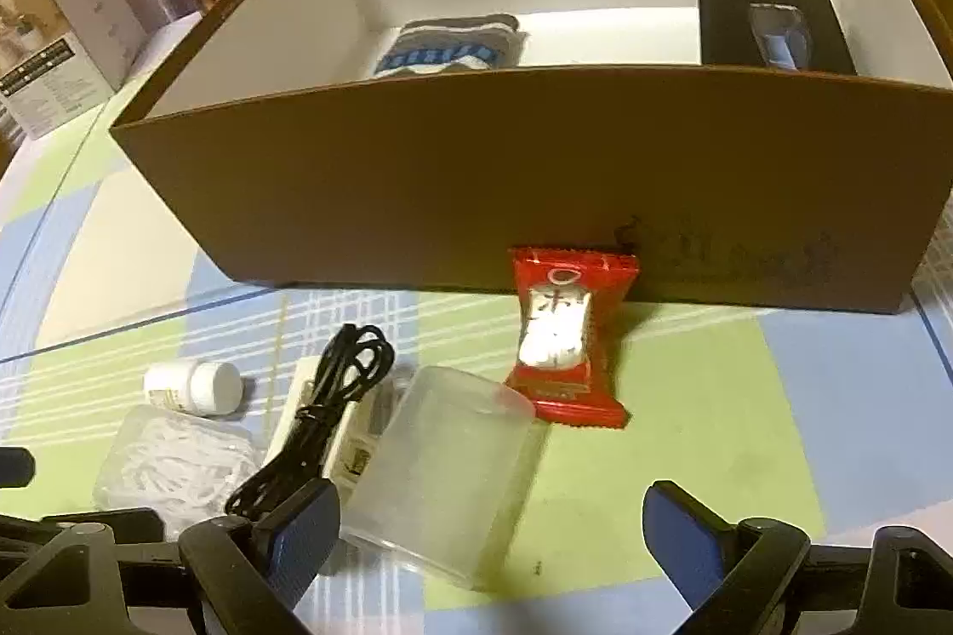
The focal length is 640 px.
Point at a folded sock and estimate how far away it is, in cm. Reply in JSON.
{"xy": [450, 43], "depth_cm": 36.3}
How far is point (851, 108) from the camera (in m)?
0.155
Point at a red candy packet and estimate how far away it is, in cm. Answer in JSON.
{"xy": [565, 336], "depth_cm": 23.3}
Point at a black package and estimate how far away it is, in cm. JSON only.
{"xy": [773, 27], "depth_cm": 27.6}
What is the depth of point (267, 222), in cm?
27.6
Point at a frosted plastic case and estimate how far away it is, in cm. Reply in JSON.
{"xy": [441, 474], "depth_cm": 22.5}
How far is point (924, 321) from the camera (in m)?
0.225
